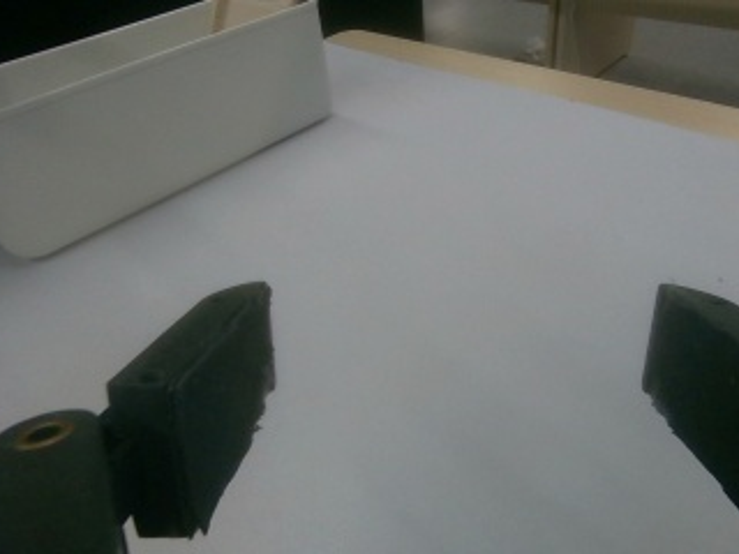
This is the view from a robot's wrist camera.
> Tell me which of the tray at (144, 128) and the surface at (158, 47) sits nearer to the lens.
the tray at (144, 128)
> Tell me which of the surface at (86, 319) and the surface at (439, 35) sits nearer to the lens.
the surface at (86, 319)
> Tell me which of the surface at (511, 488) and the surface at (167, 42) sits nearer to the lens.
the surface at (511, 488)
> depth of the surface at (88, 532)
around 0.048 m
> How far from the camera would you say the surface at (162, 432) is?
around 0.066 m
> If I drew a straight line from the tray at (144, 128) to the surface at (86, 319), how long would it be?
around 0.132 m
